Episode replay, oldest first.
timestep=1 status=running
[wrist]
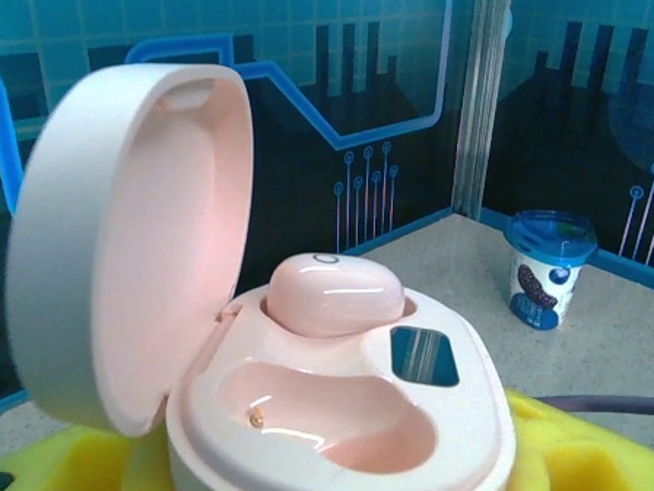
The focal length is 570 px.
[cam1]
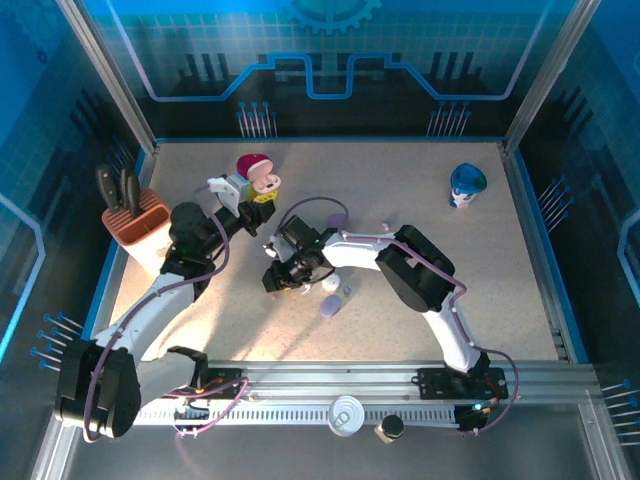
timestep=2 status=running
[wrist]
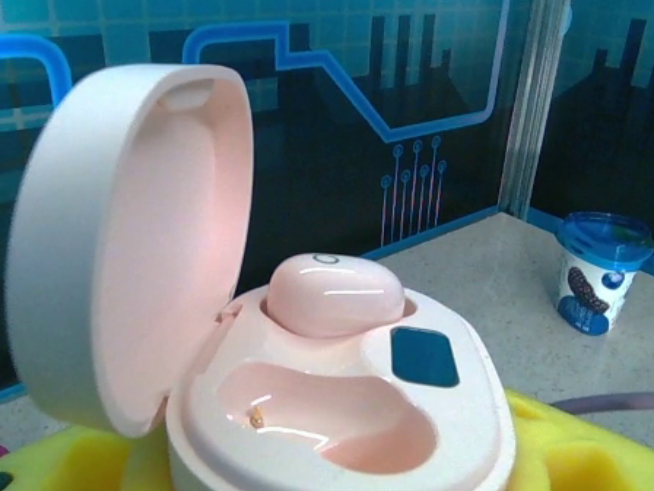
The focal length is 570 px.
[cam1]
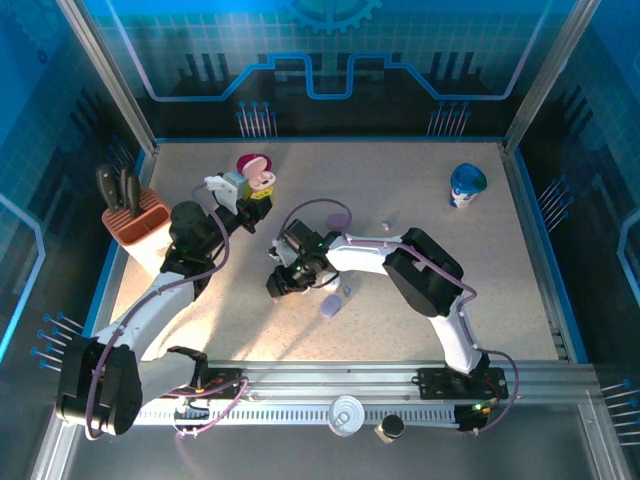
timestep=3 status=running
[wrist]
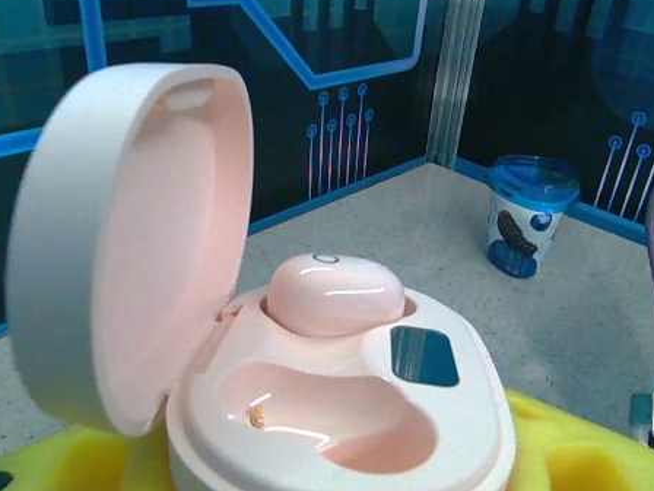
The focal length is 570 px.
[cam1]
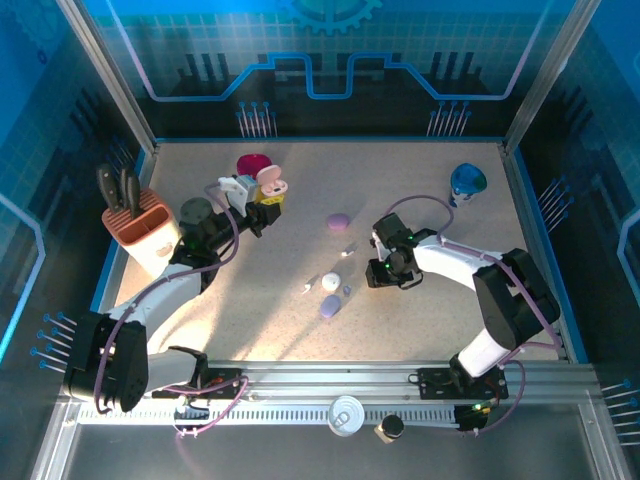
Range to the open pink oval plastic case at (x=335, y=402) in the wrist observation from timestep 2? Approximately 6.8 centimetres.
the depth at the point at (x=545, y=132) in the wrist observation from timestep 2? It's roughly 86.6 centimetres from the lens.
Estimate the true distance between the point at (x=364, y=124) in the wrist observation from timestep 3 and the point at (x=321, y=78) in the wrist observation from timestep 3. Straight line: 11.8 centimetres.
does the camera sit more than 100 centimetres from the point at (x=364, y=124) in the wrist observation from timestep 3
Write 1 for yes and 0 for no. 0
